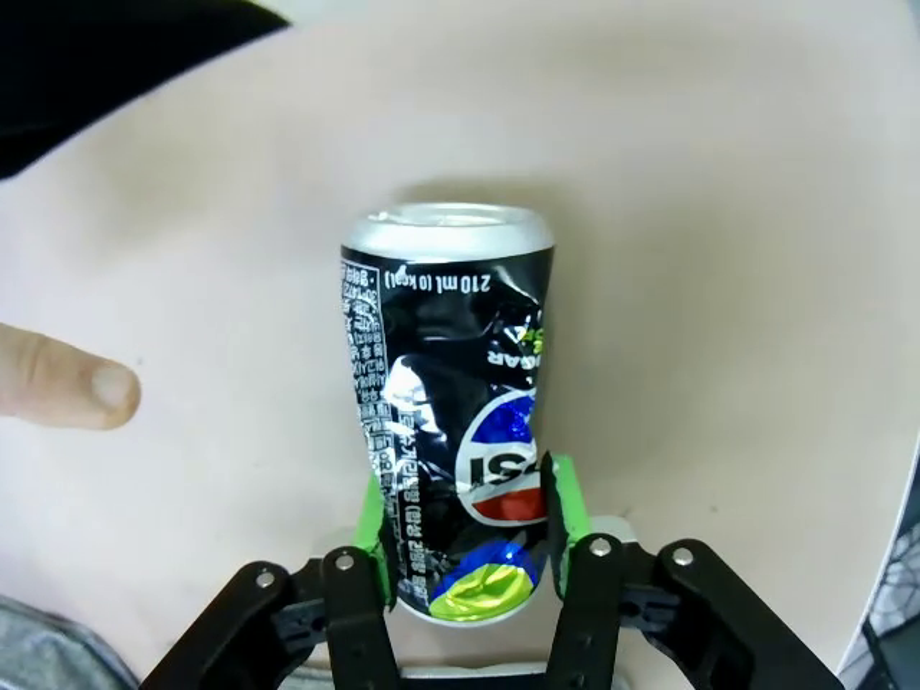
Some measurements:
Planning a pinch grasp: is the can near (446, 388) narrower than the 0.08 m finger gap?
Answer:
Yes.
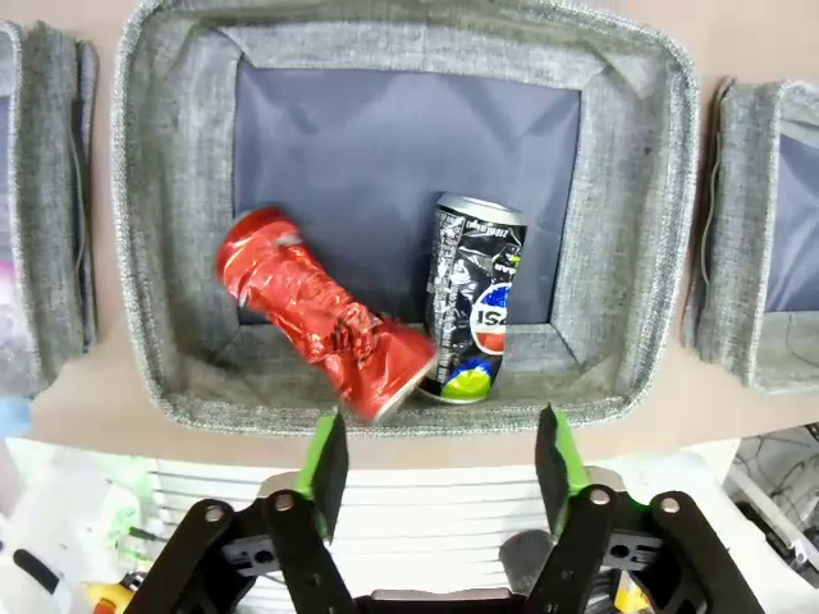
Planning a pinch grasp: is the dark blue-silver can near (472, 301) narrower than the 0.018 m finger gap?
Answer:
No.
